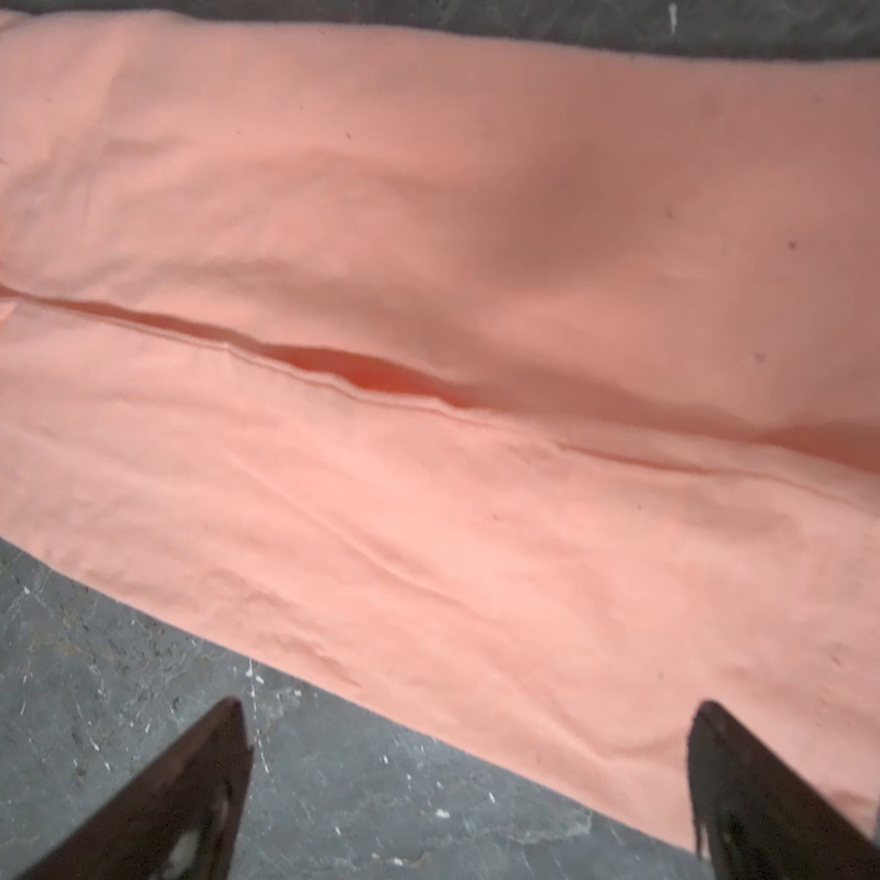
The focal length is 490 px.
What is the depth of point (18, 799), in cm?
33.3
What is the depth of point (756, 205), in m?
0.128
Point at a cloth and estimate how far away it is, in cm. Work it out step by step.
Pixel: (547, 386)
Edge pixels: (462, 747), (504, 42)
Size in the image = sqrt((504 - 462)**2 + (747 - 42)**2) = 706 px
Physical size ~ 22.7 cm
Distance = focal length * physical size / size in the image = 490 * 22.7 / 706 = 15.8 cm
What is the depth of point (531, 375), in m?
0.156
